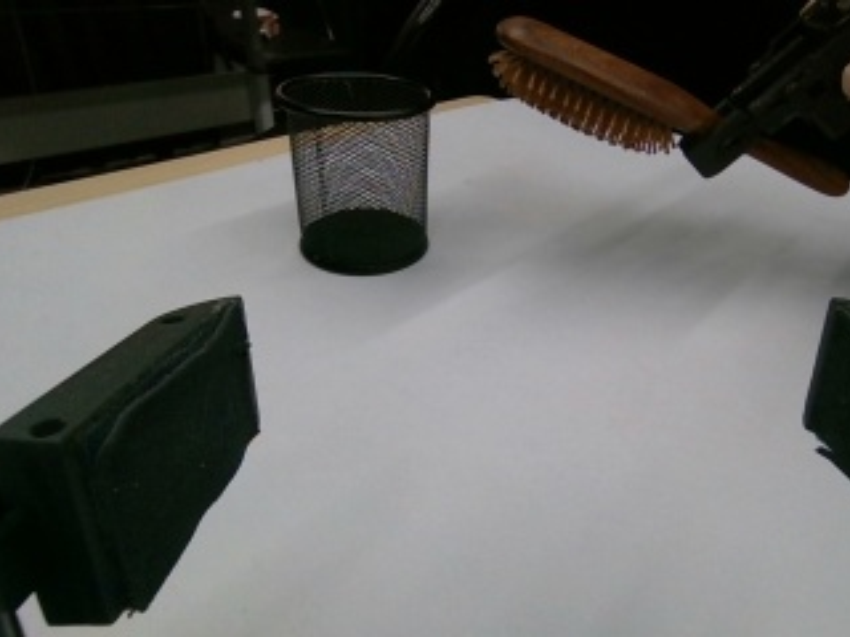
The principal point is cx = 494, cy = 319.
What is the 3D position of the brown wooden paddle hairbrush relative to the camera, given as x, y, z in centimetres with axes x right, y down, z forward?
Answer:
[5.1, -13.2, 32.7]
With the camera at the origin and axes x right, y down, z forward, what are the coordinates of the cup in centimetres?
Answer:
[-6.9, -10.2, 29.6]
